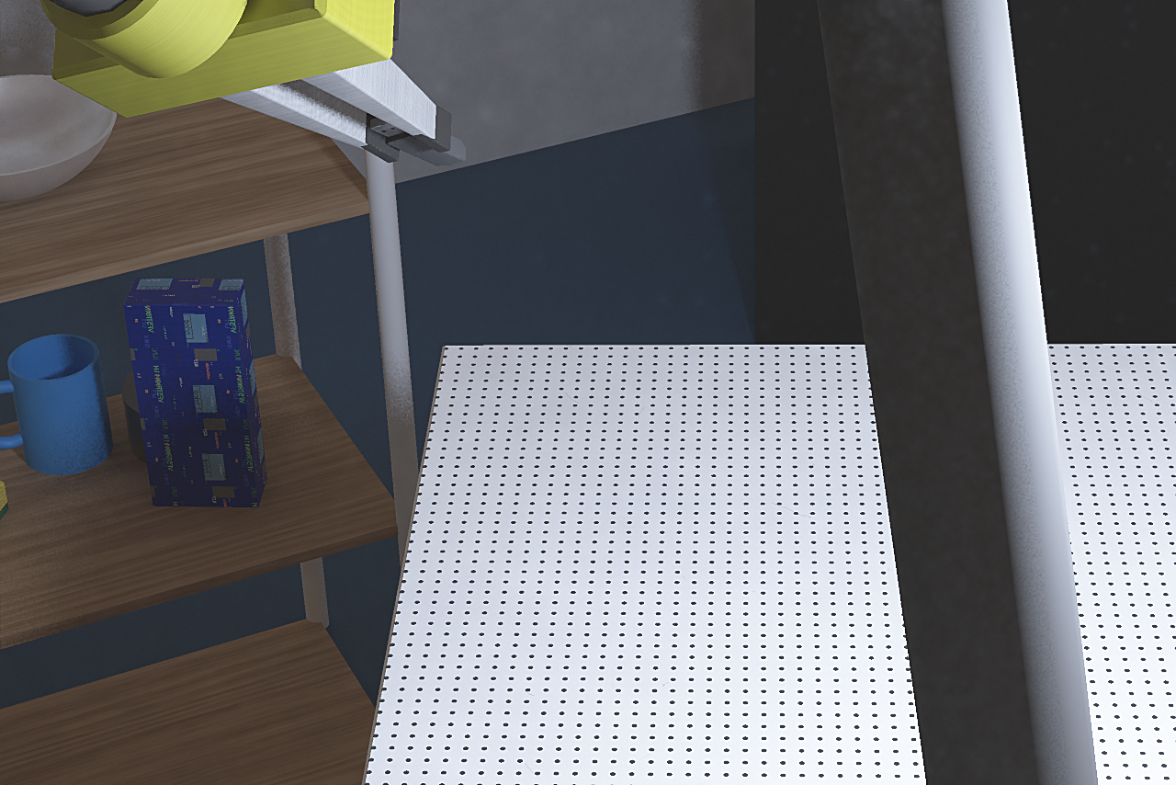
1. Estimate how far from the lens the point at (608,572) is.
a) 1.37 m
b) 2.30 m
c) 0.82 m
a
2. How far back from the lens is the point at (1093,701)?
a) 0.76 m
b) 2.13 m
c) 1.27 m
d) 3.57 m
c
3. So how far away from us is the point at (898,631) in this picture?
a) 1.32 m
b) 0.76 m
a
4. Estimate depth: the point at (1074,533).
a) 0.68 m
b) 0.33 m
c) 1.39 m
c
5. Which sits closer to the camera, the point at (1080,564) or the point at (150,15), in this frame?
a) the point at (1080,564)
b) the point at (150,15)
b
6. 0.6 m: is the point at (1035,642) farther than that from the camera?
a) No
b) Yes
b
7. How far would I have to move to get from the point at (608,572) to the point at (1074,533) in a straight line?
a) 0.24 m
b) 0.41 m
a
